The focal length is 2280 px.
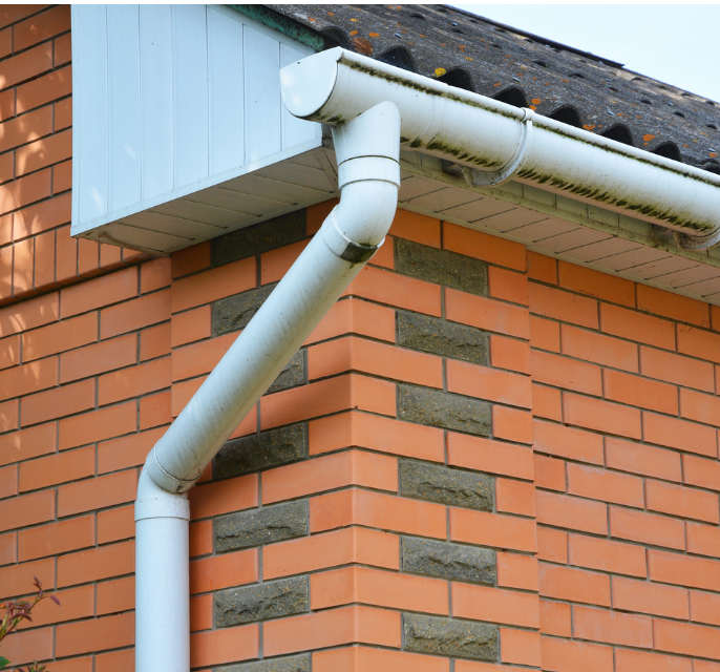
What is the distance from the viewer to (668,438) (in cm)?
788

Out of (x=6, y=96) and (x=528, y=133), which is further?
(x=6, y=96)

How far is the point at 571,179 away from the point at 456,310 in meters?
0.73

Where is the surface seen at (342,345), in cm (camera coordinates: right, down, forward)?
(-5, 3, 627)

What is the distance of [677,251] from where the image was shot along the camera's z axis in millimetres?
7516

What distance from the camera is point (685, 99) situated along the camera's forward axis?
11.6 m

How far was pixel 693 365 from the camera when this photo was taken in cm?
825

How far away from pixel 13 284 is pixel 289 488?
248 centimetres

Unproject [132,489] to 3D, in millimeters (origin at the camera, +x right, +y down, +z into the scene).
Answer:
(-733, 496, 7355)

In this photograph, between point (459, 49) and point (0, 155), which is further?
point (0, 155)

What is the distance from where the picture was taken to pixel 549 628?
6824mm

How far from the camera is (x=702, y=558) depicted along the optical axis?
7840 mm

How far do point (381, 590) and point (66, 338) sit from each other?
2.47 m

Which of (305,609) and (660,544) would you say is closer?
(305,609)

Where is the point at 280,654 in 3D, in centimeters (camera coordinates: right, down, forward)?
(-21, 85, 610)

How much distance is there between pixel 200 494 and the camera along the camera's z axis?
6.83 m

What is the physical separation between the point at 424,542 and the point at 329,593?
14.6 inches

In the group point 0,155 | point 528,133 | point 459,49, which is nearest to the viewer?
point 528,133

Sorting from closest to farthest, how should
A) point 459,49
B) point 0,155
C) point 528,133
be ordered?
1. point 528,133
2. point 459,49
3. point 0,155

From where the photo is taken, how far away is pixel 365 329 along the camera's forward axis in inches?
249

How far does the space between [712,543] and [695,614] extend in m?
0.37

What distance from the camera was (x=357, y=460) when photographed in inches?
237

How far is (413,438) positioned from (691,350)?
2.25 meters
